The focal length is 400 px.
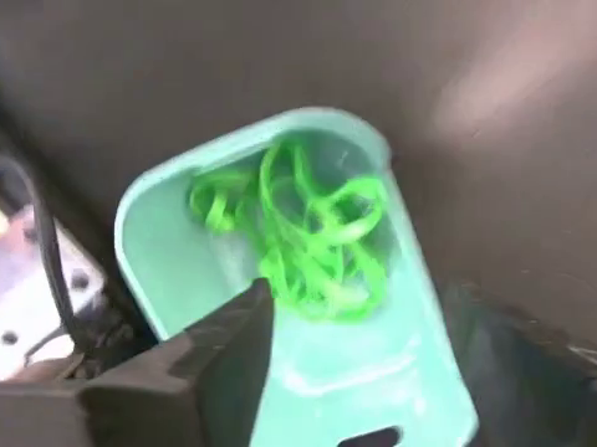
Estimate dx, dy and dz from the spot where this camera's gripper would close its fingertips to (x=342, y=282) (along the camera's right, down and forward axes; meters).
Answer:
(0.003, 0.007, 0.078)

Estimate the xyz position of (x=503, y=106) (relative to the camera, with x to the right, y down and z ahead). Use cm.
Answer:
(8.9, -5.1, 17.0)

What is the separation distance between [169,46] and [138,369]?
159 mm

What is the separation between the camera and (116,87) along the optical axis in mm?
190

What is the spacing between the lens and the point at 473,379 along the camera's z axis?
0.088 metres

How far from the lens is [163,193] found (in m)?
0.162

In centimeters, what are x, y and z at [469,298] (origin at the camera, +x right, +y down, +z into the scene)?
(3.9, 1.7, 8.9)

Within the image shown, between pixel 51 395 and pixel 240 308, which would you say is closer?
pixel 51 395

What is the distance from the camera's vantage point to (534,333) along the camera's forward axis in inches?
2.78

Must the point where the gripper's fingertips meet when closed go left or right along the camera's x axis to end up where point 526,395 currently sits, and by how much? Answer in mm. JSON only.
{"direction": "right", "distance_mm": 23}

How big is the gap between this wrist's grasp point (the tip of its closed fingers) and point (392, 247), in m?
0.082

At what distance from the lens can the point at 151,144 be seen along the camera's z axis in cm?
19.6

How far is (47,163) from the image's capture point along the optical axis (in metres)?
0.205

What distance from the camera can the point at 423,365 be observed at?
206mm

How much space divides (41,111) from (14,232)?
5.9 cm

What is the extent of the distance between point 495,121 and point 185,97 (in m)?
0.139

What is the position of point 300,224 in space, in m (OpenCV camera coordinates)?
(0.001, 0.000, 0.183)

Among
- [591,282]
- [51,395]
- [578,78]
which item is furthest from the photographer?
[591,282]

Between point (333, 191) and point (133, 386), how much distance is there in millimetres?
136

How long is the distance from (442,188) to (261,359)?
0.128 m

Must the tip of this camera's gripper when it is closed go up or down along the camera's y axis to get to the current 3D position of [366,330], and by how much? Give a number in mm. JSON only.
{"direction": "down", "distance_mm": 35}

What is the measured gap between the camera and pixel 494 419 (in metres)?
0.079

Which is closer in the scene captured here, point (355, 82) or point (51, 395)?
point (51, 395)

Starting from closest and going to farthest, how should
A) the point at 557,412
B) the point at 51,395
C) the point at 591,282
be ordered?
the point at 51,395 < the point at 557,412 < the point at 591,282

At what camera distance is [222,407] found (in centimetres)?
6.8

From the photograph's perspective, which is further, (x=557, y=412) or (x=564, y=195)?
(x=564, y=195)

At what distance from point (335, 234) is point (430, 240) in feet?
0.173
